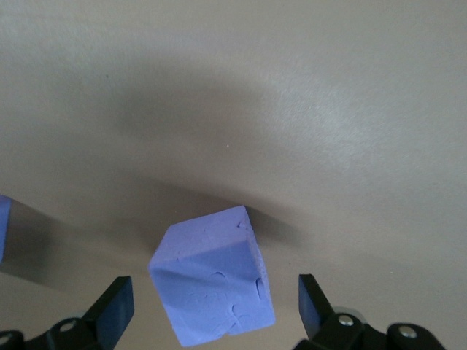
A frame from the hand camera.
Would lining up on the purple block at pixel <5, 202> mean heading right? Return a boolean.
False
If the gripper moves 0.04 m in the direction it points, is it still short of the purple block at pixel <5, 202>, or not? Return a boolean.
True
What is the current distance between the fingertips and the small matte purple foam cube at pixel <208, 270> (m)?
0.016
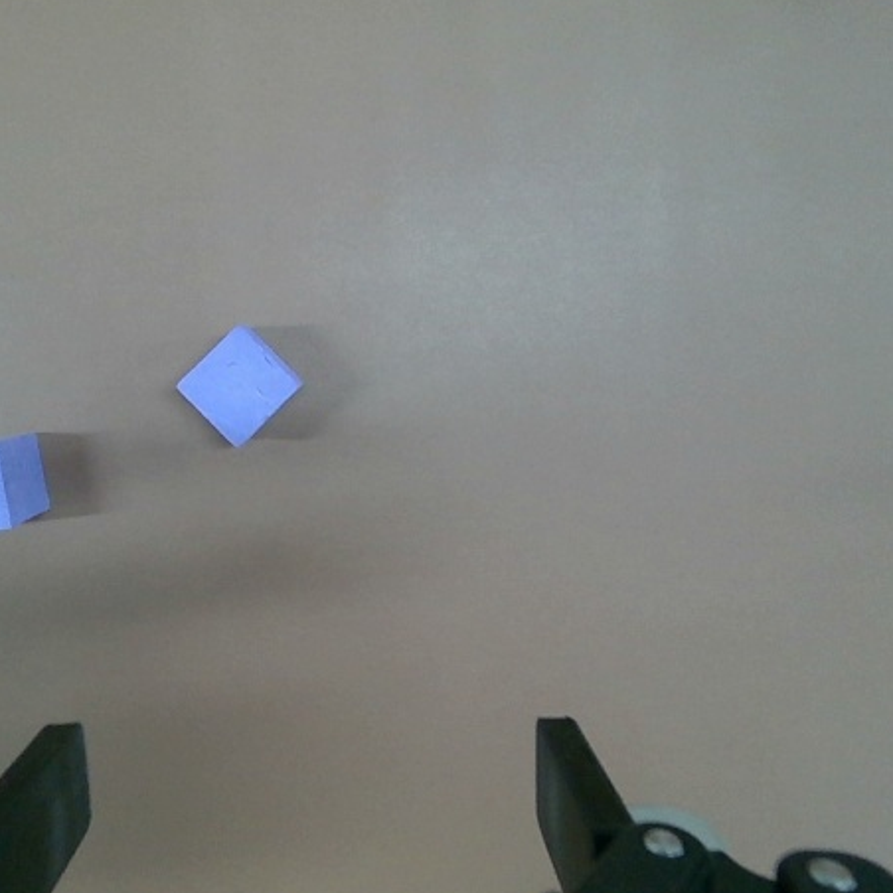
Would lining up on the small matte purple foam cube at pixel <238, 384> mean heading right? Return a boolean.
False
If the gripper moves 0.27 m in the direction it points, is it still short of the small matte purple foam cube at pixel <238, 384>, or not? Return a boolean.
True
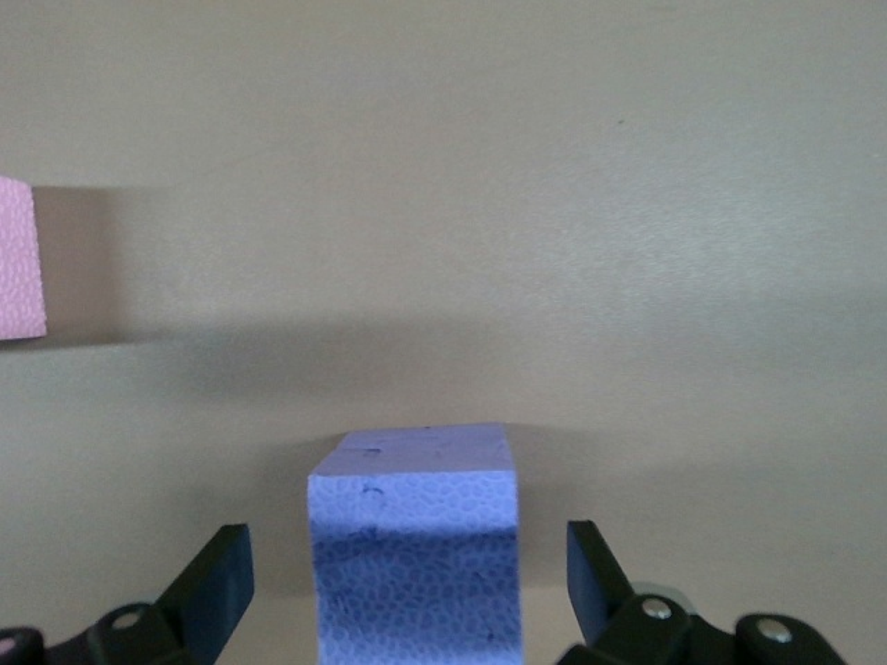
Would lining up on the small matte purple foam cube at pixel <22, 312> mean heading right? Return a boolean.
False
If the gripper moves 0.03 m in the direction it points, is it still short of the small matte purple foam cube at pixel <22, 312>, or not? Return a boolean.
True
